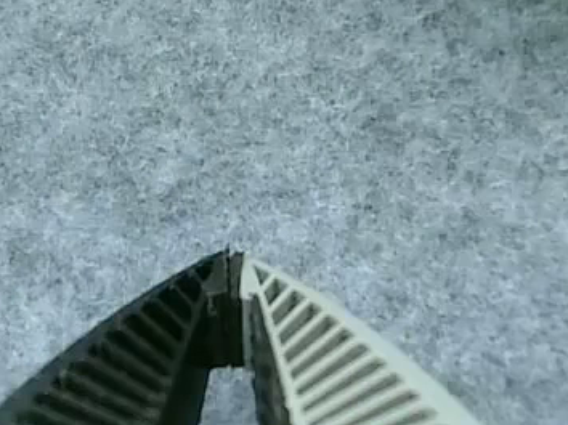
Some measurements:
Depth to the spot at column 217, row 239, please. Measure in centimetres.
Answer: 13.2
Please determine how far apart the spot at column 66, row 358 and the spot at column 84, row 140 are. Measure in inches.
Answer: 2.0
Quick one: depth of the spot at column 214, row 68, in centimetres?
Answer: 13.1
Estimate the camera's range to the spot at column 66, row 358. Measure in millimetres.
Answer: 98
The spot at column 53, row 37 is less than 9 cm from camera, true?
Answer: No
